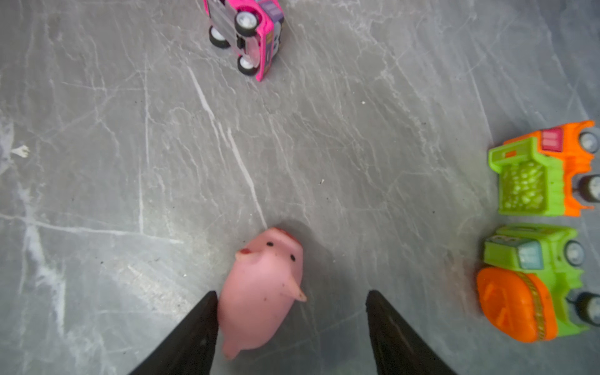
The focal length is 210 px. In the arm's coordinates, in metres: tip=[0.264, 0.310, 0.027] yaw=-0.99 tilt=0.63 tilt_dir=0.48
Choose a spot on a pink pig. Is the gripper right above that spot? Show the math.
Pink pig: at (261, 291)
Going straight down, the gripper lands at: (290, 301)
Gap right in the image ≈ -0.013 m
Gap up in the image ≈ 0.008 m
Image right, in the arm's axes = (cos(yaw), sin(yaw)) = (cos(-0.99), sin(-0.99)) = (0.549, -0.836)
Image up, in the arm's axes = (-sin(yaw), cos(yaw)) = (0.836, 0.549)
Move = gap right * image right + gap up * image up = -0.013 * (0.549, -0.836) + 0.008 * (0.836, 0.549) = (0.000, 0.015) m
Target = tip + move = (0.264, 0.310) + (0.000, 0.015) = (0.264, 0.325) m
Length of the move = sqrt(0.000^2 + 0.015^2) = 0.015 m
Lined up (within 0.02 m)? 0.015 < 0.02, so yes
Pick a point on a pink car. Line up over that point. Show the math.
Pink car: at (247, 22)
Going straight down, the gripper lands at: (290, 301)
Gap right in the image ≈ -0.021 m
Gap up in the image ≈ 0.118 m
Image right, in the arm's axes = (cos(yaw), sin(yaw)) = (cos(-0.99), sin(-0.99)) = (0.549, -0.836)
Image up, in the arm's axes = (-sin(yaw), cos(yaw)) = (0.836, 0.549)
Move = gap right * image right + gap up * image up = -0.021 * (0.549, -0.836) + 0.118 * (0.836, 0.549) = (0.087, 0.082) m
Target = tip + move = (0.264, 0.310) + (0.087, 0.082) = (0.351, 0.392) m
Length of the move = sqrt(0.087^2 + 0.082^2) = 0.120 m
Already lined up (within 0.02 m)? 0.120 >= 0.02, so no
